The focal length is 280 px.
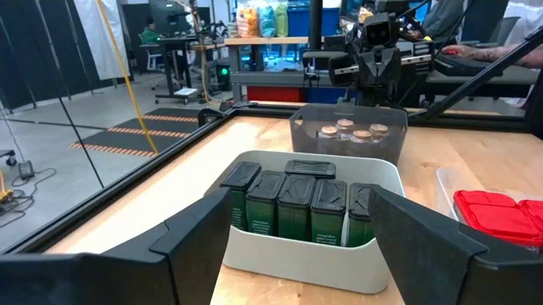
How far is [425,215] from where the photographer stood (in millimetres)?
78

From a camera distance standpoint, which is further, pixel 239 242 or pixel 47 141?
pixel 47 141

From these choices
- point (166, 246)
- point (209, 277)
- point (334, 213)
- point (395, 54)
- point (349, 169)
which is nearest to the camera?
point (166, 246)

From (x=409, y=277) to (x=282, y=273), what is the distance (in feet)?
0.733

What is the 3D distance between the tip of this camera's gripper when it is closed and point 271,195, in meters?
0.174

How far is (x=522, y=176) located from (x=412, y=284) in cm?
56.2

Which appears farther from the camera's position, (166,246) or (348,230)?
(348,230)

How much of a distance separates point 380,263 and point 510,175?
0.401m

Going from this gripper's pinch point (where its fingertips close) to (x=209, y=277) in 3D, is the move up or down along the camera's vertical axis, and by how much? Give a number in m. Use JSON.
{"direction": "down", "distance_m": 0.018}

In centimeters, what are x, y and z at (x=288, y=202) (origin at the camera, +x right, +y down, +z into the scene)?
(1.5, 4.7, 27.0)

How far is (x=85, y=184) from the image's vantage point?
7.457 ft

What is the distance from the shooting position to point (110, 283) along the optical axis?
0.041m

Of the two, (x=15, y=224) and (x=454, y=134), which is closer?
(x=454, y=134)

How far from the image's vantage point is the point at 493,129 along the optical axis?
694mm

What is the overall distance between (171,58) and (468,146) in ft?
14.108

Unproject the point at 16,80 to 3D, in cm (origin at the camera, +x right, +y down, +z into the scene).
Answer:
(-339.8, -98.2, 359.2)

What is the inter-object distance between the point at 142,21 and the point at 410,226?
495.6 cm

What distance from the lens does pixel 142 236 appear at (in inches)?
2.61

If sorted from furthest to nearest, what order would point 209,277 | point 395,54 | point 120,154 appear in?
point 120,154
point 395,54
point 209,277

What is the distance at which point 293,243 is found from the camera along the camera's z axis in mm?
264

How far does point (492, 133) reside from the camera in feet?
2.189

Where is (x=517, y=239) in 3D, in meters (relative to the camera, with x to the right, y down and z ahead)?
(0.205, 0.071, 0.229)

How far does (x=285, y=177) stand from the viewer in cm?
31.0

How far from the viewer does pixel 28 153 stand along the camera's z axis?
9.424 feet

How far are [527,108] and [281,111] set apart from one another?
2.076ft

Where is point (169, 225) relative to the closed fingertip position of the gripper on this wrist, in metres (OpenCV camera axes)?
(-0.038, -0.001, -0.038)

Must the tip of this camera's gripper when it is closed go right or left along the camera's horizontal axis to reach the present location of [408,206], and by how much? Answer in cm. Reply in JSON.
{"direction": "right", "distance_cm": 3.1}
